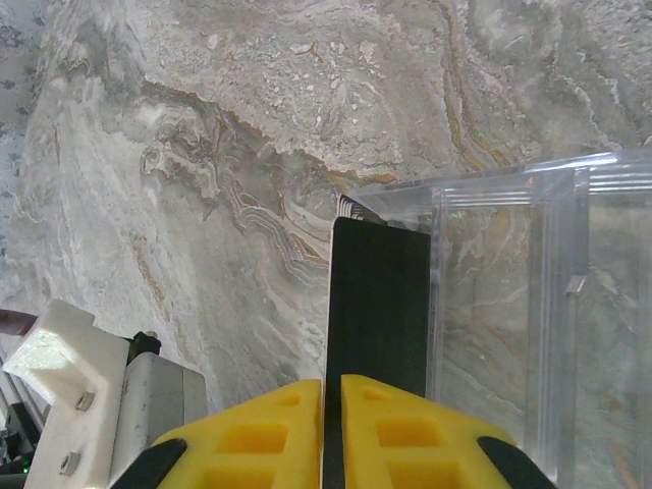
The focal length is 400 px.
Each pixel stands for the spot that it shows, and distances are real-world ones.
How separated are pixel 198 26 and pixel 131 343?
22.7 cm

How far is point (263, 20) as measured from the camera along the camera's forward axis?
228 millimetres

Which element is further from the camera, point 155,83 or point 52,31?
point 52,31

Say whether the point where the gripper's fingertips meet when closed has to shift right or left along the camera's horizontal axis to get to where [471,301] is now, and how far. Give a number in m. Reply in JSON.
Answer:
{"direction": "right", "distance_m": 0.052}

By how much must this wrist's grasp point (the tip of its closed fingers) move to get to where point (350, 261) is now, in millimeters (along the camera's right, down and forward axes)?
(5, -31, 10)

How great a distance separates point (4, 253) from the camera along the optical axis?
0.511m

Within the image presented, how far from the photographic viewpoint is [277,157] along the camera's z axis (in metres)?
0.214

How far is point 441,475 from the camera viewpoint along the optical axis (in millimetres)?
59

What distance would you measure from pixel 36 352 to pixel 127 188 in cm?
22.4

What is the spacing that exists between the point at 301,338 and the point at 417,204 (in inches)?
3.41

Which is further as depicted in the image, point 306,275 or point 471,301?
point 306,275

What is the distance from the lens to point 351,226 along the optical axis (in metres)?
0.103

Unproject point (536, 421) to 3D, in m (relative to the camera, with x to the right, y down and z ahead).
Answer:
(0.069, 0.058, 0.131)

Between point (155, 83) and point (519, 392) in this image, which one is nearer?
point (519, 392)

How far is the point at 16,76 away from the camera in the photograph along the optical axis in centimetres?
50.7

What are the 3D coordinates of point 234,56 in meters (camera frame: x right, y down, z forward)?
(-0.056, -0.115, 0.242)

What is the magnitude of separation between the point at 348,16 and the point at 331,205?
0.299 feet

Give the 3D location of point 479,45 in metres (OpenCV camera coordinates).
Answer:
(0.058, -0.076, 0.150)

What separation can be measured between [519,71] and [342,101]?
3.06 inches

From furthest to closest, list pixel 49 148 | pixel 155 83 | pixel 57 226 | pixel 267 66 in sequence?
pixel 49 148, pixel 57 226, pixel 155 83, pixel 267 66

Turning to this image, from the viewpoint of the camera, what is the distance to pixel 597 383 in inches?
4.76

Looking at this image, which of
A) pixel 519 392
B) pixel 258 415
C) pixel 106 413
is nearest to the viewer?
pixel 258 415

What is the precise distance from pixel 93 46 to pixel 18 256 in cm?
27.0

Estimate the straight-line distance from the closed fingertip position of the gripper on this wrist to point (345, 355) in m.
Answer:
0.011

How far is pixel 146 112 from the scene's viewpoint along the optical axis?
305mm

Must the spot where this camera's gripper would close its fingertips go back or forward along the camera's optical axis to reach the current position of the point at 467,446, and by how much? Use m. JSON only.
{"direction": "back", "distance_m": 0.033}

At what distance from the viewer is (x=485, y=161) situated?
14.6 centimetres
